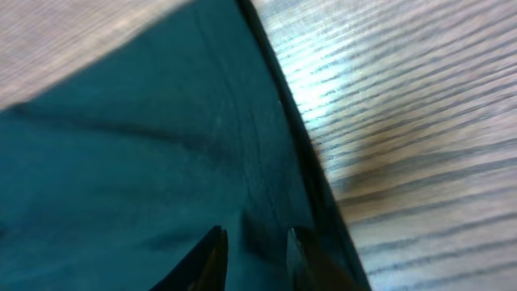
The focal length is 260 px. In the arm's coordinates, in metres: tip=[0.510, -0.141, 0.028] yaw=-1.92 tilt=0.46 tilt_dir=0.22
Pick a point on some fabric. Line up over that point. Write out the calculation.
Fabric: pixel (149, 156)
Spot straight below the gripper: (271, 216)
Error right in the picture ≈ -0.068 m
Error up in the picture ≈ 0.025 m
Picture right, in the arm's axes = (cos(yaw), sin(yaw)) = (cos(-1.92), sin(-1.92)) = (-0.342, -0.940)
Picture up, in the arm's axes = (-sin(yaw), cos(yaw)) = (0.940, -0.342)
Move = error right × picture right + error up × picture up = -0.068 × (-0.342, -0.940) + 0.025 × (0.940, -0.342) = (0.047, 0.055) m
Target = tip + move = (0.510, -0.141) + (0.047, 0.055) = (0.557, -0.086) m
Length of the move = √(0.047² + 0.055²) = 0.072 m
Lined up already (within 0.02 m)? 0.072 ≥ 0.02, so no
